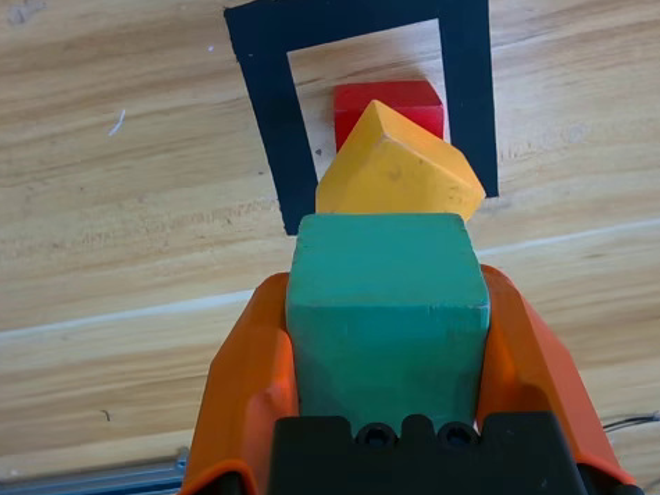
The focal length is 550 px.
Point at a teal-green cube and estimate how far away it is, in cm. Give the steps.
Position in the image: (389, 296)
Edge pixels: (286, 323), (488, 323)
Span in the image = 488 - 286 = 202 px
Real span: about 4.1 cm
Depth = focal length * real span / span in the image = 550 * 4.1 / 202 = 11.2 cm
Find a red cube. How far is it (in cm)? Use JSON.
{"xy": [410, 98], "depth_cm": 20.3}
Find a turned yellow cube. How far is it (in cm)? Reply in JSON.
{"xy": [392, 167], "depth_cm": 16.4}
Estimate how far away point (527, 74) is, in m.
0.228
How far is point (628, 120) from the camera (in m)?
0.239
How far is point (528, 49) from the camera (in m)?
0.223
